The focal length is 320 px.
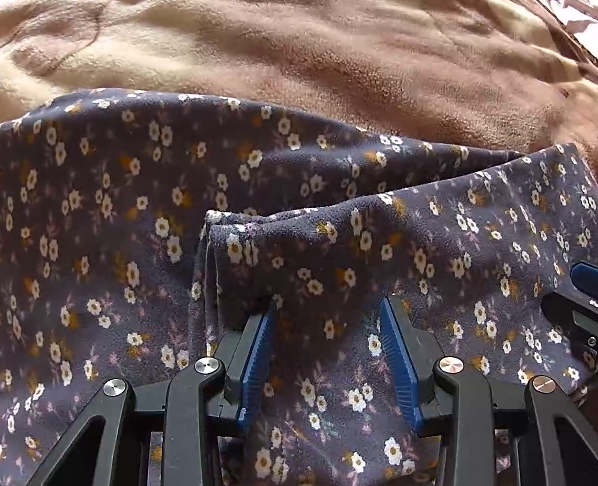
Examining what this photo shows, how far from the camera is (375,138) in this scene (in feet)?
0.530

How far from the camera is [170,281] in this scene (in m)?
0.122

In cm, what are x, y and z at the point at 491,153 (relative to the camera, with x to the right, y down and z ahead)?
(12.1, -5.5, 16.9)

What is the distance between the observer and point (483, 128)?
195mm

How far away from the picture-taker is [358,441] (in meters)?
0.100

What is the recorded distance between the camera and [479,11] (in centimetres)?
30.4

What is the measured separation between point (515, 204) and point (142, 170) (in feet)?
0.657

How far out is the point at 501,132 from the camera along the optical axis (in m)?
0.201

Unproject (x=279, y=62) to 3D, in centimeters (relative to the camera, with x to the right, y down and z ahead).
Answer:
(-1.6, -12.3, 19.3)

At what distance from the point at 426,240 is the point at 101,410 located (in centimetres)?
13.4

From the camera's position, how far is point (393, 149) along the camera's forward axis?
15.3cm

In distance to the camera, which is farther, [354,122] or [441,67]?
[441,67]

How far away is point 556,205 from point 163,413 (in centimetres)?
23.0

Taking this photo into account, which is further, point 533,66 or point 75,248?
point 533,66

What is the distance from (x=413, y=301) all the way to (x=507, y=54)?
0.357 metres

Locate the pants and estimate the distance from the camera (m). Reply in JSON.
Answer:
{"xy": [85, 233], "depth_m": 0.121}

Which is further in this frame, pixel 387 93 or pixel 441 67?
pixel 441 67

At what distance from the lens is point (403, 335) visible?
9.3 centimetres
